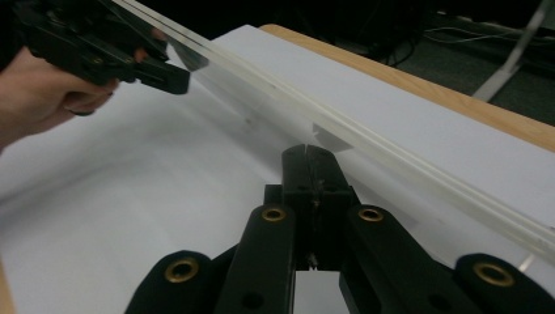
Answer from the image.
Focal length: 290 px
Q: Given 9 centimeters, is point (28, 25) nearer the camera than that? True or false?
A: false
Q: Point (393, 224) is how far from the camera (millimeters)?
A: 69 millimeters
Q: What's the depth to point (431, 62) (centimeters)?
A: 155.5 centimeters
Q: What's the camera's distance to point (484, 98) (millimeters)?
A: 1285 millimeters
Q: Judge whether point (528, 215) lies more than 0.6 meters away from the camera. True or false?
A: false
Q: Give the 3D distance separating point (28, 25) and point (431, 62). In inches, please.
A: 68.8 inches
